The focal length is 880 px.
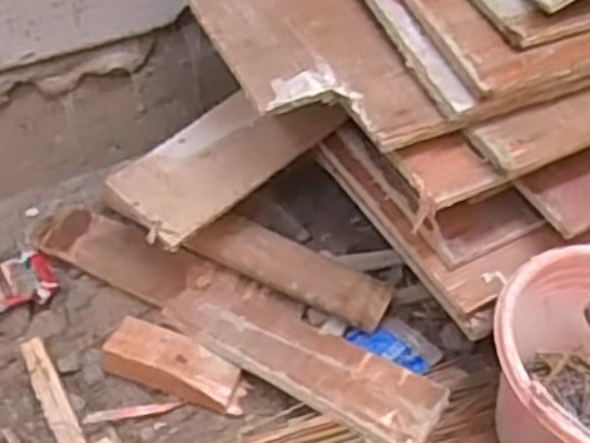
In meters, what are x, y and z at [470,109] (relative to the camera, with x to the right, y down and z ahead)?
(0.155, -0.099, 0.776)

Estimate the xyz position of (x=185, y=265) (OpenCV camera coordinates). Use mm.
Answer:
(-126, 51, 1016)

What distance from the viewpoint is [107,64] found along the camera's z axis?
100.1 centimetres

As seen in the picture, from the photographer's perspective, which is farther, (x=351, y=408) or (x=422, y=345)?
(x=422, y=345)

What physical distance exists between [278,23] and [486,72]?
21.6cm

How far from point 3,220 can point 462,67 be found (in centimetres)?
57.2

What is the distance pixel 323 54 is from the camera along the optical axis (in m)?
0.846

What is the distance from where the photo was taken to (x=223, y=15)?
87.1cm

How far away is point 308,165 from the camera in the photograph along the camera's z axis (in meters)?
1.123

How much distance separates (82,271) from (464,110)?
18.93 inches

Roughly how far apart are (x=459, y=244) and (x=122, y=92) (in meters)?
0.433

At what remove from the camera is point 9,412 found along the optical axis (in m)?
0.895

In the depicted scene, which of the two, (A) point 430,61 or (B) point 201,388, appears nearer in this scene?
(A) point 430,61

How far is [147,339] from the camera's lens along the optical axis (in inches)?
36.73

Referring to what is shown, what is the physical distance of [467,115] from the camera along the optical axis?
2.554ft

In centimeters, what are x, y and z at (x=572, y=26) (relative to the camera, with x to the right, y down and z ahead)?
(25.8, -18.1, 81.5)

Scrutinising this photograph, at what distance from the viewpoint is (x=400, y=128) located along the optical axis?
78.1 centimetres

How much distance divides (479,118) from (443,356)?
1.027 ft

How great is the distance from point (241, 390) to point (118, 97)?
37.1 centimetres

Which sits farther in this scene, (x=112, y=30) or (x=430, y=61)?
(x=112, y=30)

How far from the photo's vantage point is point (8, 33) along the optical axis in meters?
0.906
